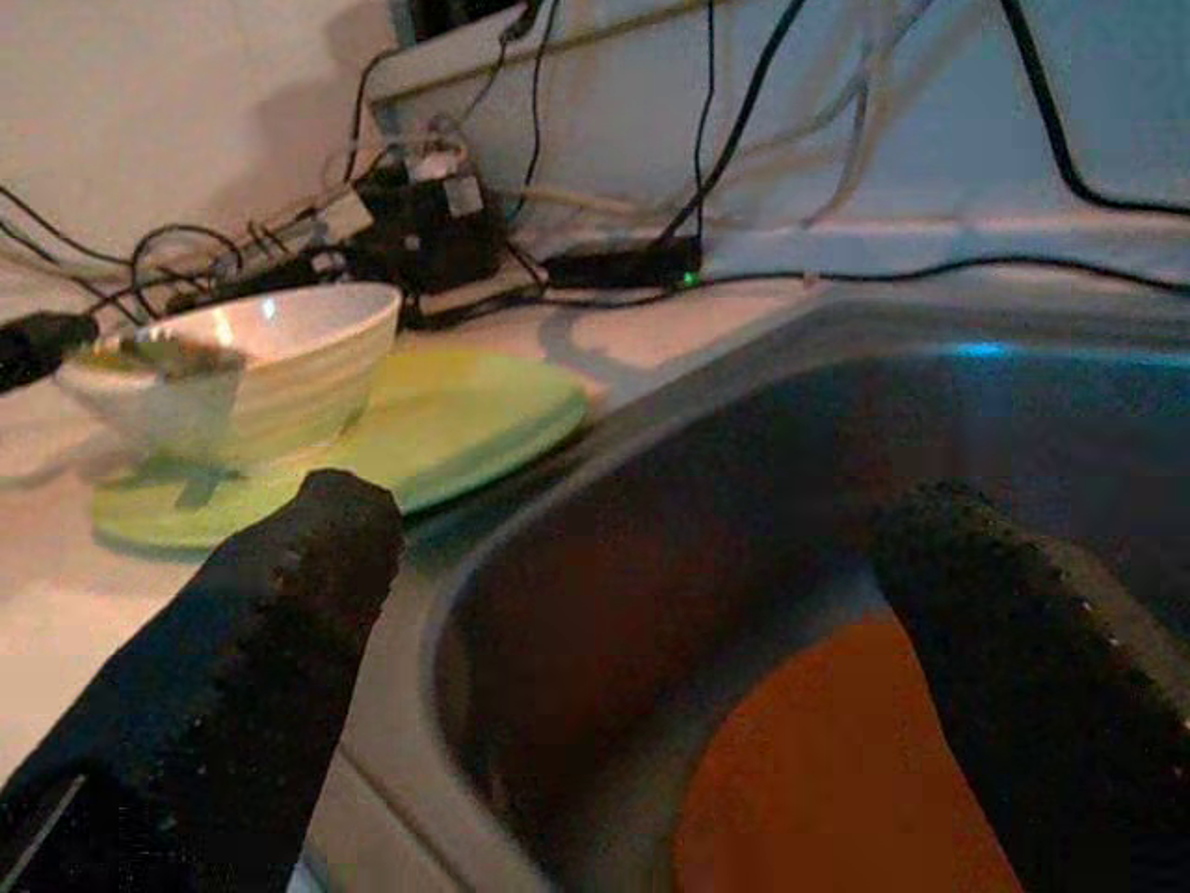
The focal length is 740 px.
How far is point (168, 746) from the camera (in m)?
0.05
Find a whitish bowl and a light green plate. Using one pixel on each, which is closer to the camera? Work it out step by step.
Whitish bowl: pixel (317, 343), depth ≈ 32.7 cm
Light green plate: pixel (452, 419), depth ≈ 39.5 cm
Depths: 32.7 < 39.5
Answer: whitish bowl
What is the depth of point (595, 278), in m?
0.61
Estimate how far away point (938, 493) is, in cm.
9.1
